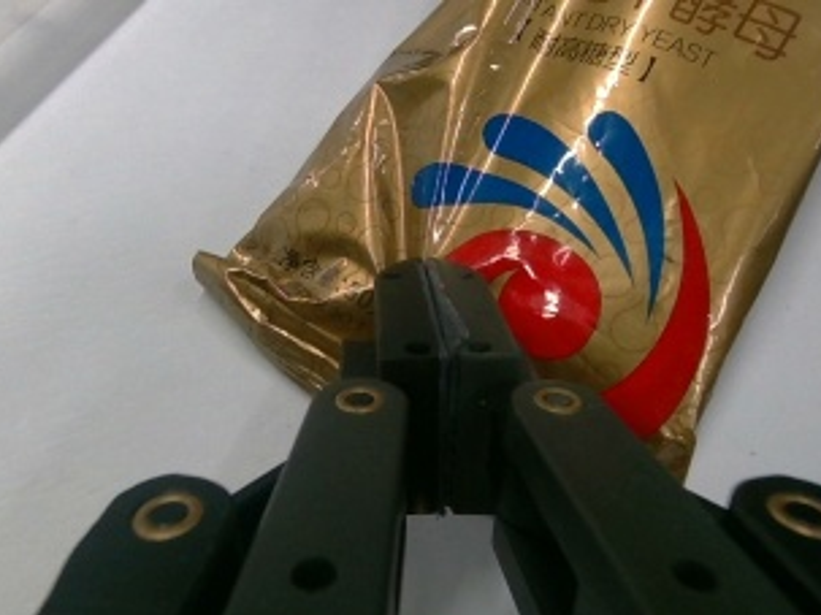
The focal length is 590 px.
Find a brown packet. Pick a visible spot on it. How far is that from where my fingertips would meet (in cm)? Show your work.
Where the fingertips would meet: pixel (437, 335), depth ≈ 11.2 cm
Brown packet: pixel (573, 144), depth ≈ 9.3 cm
Ahead = object depth − fingertip depth = 9.3 − 11.2 = -1.9 cm
Right of the fingertips ≈ 2.0 cm
Down from the fingertips ≈ -3.0 cm
Total distance = √(ahead² + right² + down²) = √((-1.9)² + 2.0² + (-3.0)²) = 4.1 cm
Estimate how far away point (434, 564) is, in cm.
9.7
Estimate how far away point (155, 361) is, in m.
0.113
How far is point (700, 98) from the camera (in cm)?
9.3
